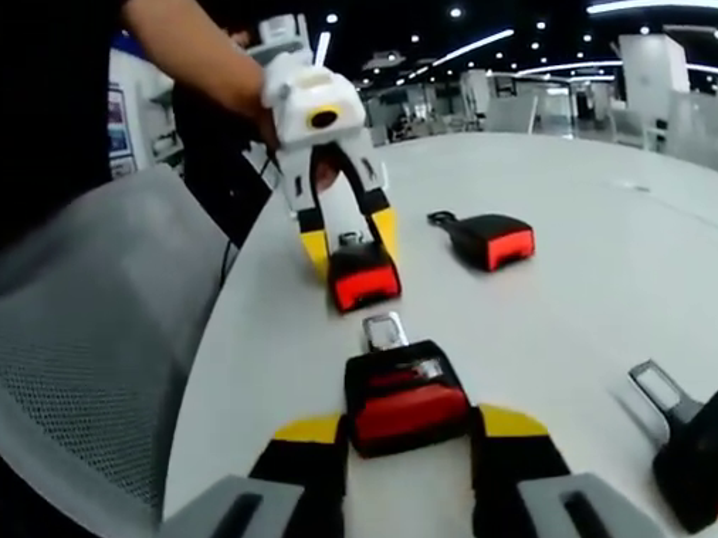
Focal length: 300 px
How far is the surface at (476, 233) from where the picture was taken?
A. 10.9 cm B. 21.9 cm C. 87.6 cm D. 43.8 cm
B.
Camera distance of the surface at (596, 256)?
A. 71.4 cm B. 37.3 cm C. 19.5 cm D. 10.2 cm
C.
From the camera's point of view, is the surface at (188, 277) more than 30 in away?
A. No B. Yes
A.
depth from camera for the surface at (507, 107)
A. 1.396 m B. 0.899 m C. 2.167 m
A.
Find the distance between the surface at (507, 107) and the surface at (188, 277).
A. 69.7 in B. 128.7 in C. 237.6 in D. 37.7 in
A.
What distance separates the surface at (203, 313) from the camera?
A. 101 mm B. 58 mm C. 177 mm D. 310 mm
D.
